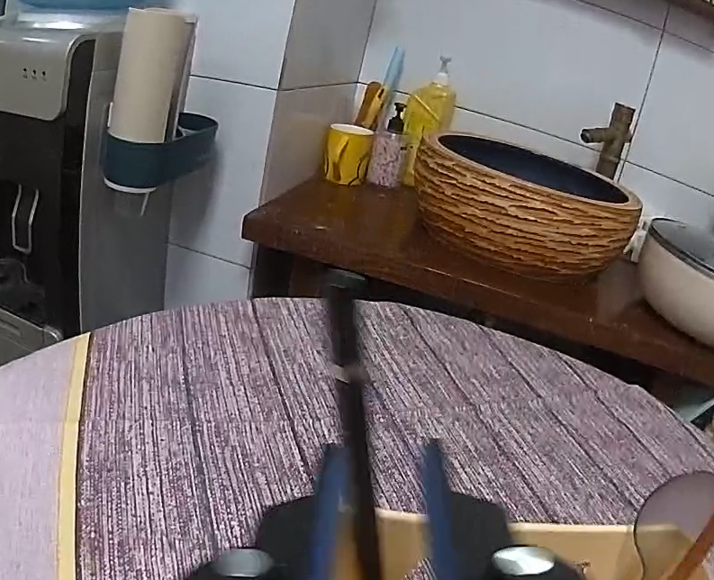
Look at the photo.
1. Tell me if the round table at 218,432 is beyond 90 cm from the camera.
No
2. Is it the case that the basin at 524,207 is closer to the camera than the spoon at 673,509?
No
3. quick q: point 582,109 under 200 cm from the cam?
Yes
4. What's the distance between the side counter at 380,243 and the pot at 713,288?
48.4 cm
